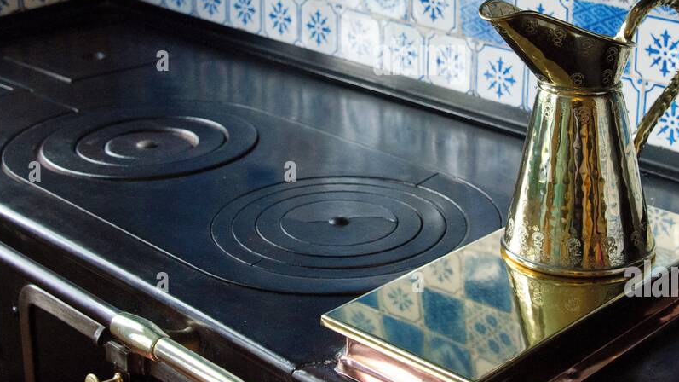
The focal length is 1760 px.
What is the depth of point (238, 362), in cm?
215.7
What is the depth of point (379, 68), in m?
3.025
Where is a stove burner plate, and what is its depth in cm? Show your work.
Position in the image: (337, 232)
Endpoints: (215, 243), (497, 218)
Span in the image = √((497 - 215)² + (243 - 218)²) = 283 px
Actual span ≈ 39.0 cm
Depth = focal length · actual span / span in the image = 1760 · 39.0 / 283 = 242.5 cm
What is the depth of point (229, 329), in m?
2.161
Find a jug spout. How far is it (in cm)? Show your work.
Position in the image: (558, 48)
Endpoints: (478, 11), (619, 74)
Span in the image = √((619 - 478)² + (74 - 11)²) = 154 px
Actual span ≈ 19.1 cm
Depth = focal length · actual span / span in the image = 1760 · 19.1 / 154 = 218.3 cm
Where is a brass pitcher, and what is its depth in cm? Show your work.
Position in the image: (584, 141)
Endpoints: (574, 274), (589, 32)
Span in the image = √((589 - 574)² + (274 - 32)²) = 242 px
Actual span ≈ 30.1 cm
Depth = focal length · actual span / span in the image = 1760 · 30.1 / 242 = 218.9 cm
